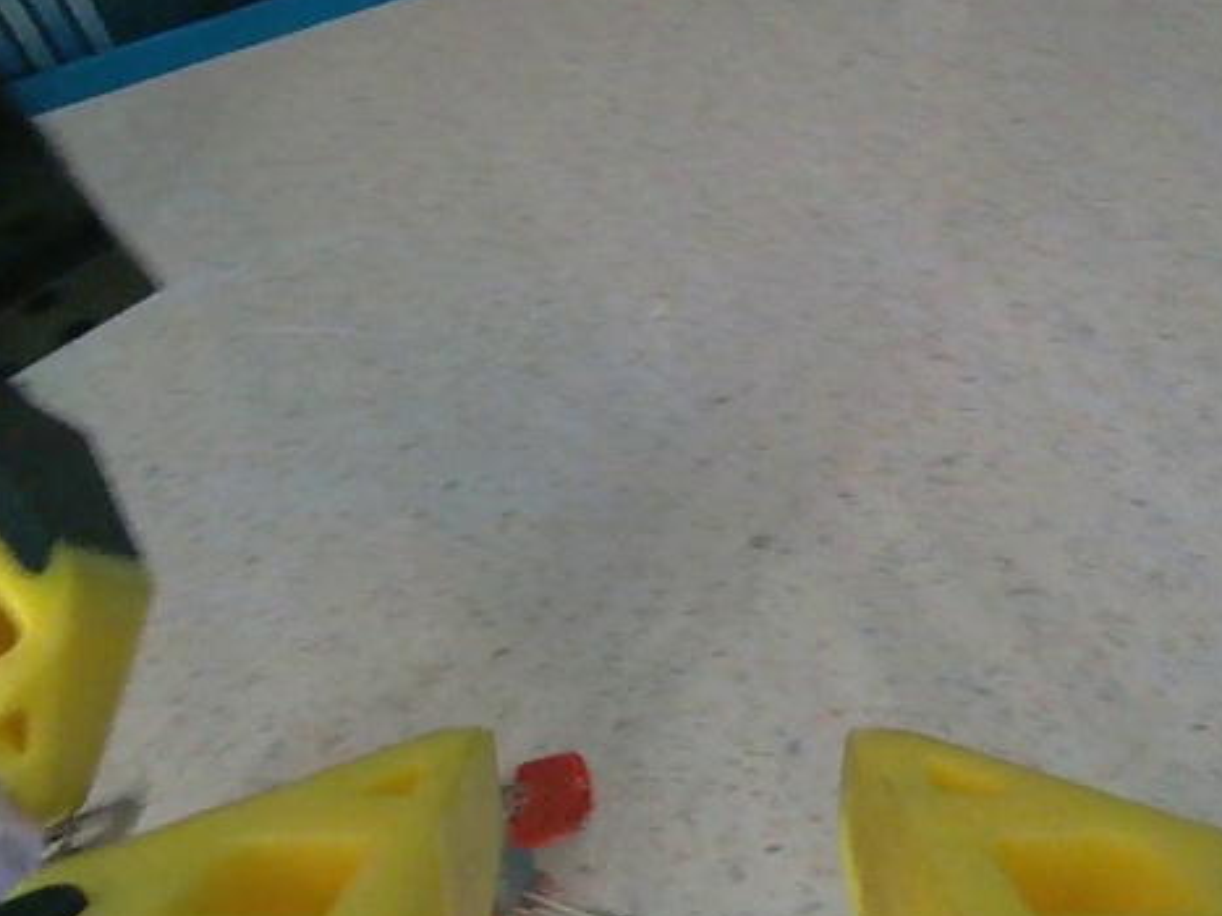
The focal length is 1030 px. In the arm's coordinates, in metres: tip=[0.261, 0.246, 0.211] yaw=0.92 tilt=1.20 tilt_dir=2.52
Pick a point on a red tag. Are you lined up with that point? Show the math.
Red tag: pixel (553, 786)
Spot straight below the gripper: below the picture
Error right in the picture ~ -0.049 m
Error up in the picture ~ 0.078 m
Picture right, in the arm's axes = (cos(yaw), sin(yaw)) = (cos(0.92), sin(0.92)) = (0.606, 0.796)
Picture up, in the arm's axes = (-sin(yaw), cos(yaw)) = (-0.796, 0.606)
Move = error right * picture right + error up * picture up = -0.049 * (0.606, 0.796) + 0.078 * (-0.796, 0.606) = (-0.092, 0.008) m
New position = tip + move = (0.261, 0.246) + (-0.092, 0.008) = (0.169, 0.254) m
Length of the move = sqrt((-0.092)**2 + 0.008**2) = 0.092 m
Lined up (within 0.02 m)? 0.092 >= 0.02, so no
